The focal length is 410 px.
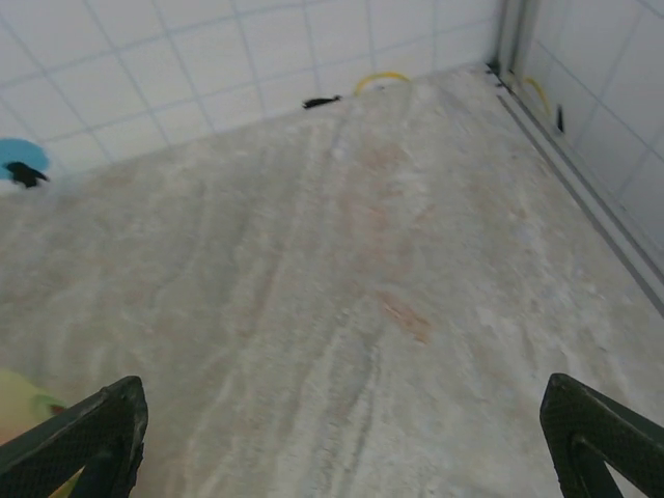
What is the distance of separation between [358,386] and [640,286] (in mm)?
236

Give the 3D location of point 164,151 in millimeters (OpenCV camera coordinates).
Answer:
(-211, -120, 499)

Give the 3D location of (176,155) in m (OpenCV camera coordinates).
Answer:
(-0.193, -0.115, 0.492)

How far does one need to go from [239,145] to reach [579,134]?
38.4 centimetres

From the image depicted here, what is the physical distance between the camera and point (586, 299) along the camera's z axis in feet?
1.027

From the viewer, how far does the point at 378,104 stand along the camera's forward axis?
0.484 meters

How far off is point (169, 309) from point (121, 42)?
0.930 feet

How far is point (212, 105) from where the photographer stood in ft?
1.631

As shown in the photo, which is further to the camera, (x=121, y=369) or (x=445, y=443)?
(x=121, y=369)

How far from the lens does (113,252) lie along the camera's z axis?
0.419 m

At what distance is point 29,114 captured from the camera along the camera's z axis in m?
0.456

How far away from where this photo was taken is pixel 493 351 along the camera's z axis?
0.993 feet

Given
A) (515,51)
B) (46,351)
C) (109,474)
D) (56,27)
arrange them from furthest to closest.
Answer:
(515,51), (56,27), (46,351), (109,474)

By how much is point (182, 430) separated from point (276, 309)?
0.117m

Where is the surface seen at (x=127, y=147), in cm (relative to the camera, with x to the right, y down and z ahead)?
(-26.8, -13.1, 51.7)

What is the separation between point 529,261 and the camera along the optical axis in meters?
0.338

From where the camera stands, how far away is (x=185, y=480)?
28.7cm

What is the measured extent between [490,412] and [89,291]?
1.230 ft

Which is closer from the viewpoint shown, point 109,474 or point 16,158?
point 109,474

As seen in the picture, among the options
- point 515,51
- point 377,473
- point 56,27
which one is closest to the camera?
point 377,473

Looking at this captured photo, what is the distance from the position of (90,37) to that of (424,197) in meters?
0.374

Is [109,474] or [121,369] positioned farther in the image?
[121,369]

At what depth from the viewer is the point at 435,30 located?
484 millimetres
